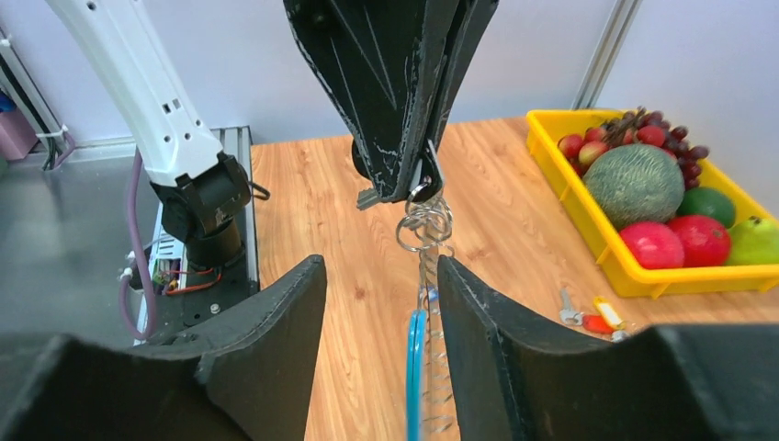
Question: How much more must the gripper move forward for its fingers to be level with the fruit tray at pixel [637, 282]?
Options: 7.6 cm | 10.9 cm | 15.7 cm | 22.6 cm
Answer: 15.7 cm

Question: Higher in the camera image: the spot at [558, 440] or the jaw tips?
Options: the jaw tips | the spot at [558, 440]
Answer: the jaw tips

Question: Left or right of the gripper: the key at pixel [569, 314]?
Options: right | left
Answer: right

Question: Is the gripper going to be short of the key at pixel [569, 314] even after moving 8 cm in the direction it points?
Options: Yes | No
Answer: Yes

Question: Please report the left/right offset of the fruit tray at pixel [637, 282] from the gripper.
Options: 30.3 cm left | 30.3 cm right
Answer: 30.3 cm right

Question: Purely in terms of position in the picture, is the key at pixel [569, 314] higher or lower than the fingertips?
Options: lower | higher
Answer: lower

